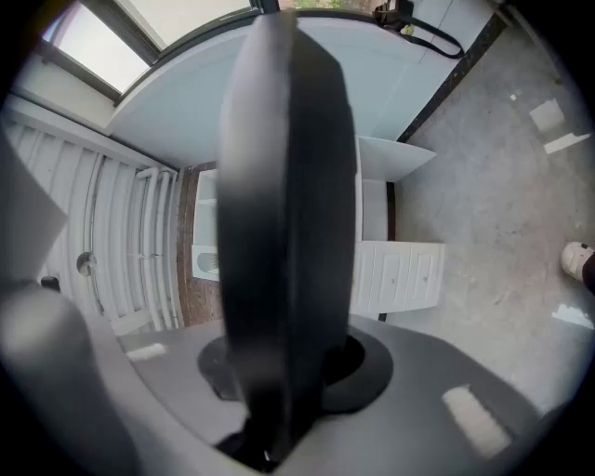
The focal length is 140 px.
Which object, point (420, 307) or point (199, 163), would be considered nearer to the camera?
point (420, 307)

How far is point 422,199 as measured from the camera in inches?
34.08

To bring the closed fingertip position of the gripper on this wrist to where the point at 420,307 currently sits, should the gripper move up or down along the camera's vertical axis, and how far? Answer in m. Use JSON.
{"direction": "down", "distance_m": 0.344}

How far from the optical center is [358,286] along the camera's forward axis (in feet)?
2.103

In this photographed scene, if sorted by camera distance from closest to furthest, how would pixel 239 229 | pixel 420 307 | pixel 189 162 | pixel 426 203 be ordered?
pixel 239 229
pixel 420 307
pixel 426 203
pixel 189 162

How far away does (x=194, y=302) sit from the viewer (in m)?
1.435

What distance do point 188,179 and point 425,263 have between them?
2.365 m

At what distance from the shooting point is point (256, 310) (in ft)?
0.145

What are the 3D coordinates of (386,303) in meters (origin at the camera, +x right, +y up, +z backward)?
(0.456, -0.336, -0.636)

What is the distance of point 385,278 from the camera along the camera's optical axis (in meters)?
0.632

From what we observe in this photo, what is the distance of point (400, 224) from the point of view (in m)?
1.120

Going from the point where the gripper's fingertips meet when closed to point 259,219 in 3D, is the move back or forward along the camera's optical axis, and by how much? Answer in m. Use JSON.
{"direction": "back", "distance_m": 0.064}

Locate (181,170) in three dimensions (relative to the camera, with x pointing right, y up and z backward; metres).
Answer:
(-1.521, 0.894, -1.403)

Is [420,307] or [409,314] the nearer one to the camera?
[420,307]

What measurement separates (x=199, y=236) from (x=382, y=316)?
6.317 feet

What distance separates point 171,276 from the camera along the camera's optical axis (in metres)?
1.387

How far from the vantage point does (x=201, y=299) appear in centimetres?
142.1

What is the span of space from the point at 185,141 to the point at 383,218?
1.986 m

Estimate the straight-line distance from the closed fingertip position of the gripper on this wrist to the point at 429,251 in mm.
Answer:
896

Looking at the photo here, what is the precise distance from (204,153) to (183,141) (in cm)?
27.0

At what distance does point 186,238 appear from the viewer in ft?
4.638

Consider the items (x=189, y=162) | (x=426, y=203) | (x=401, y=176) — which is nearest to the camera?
(x=426, y=203)

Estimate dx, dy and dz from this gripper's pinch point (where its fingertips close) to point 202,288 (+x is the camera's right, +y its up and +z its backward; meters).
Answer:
(-1.132, -0.523, -1.307)

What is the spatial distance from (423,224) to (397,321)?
0.863m

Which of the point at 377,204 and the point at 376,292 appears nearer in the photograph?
the point at 376,292

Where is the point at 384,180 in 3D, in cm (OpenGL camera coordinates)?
(81.4, 56.3, -117.5)

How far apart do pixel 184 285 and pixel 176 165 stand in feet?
4.992
